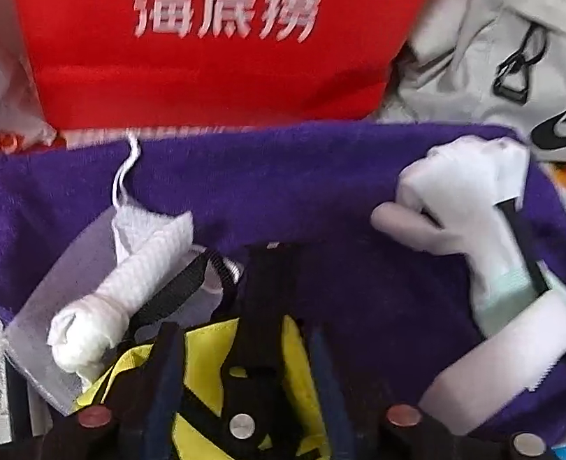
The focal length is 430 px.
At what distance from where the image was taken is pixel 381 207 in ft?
0.779

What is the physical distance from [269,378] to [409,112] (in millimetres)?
253

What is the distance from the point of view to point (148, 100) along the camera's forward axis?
9.46 inches

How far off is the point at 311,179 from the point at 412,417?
187 mm

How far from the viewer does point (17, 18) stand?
0.639 ft

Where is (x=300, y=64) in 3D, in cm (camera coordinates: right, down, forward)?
(1.1, -9.6, 23.7)

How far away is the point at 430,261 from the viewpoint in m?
0.245

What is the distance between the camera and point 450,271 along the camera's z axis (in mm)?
244

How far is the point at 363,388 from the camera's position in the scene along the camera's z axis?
88mm

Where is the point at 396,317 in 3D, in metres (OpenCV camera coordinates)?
(0.062, 0.047, 0.225)

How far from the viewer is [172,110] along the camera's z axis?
9.81 inches

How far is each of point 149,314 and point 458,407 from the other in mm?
135

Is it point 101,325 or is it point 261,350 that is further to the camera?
point 261,350

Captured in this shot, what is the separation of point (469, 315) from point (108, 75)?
0.250 metres

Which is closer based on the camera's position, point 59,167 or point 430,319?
point 59,167

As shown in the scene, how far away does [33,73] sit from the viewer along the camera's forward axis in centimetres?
21.0

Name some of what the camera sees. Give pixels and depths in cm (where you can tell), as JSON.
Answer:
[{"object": "purple terry towel", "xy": [325, 195], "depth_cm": 25.5}, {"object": "clear wrapper", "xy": [48, 299]}]

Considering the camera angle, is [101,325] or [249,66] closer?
[101,325]
